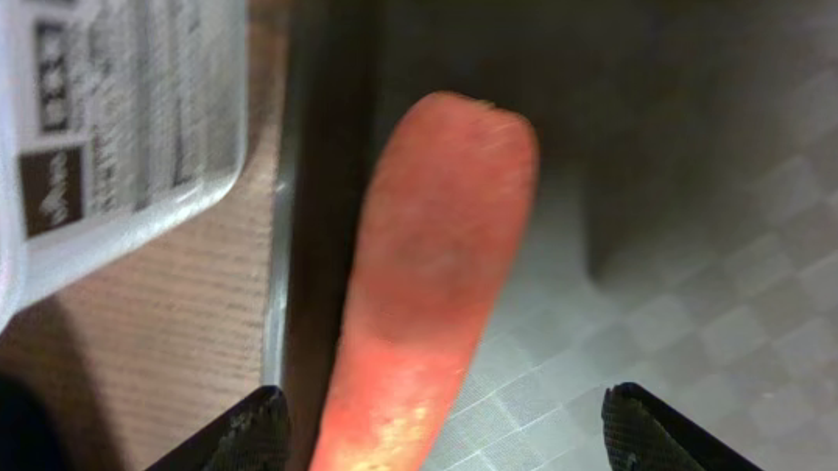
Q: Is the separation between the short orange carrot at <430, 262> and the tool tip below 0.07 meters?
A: Yes
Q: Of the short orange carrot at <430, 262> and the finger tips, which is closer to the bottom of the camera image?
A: The finger tips
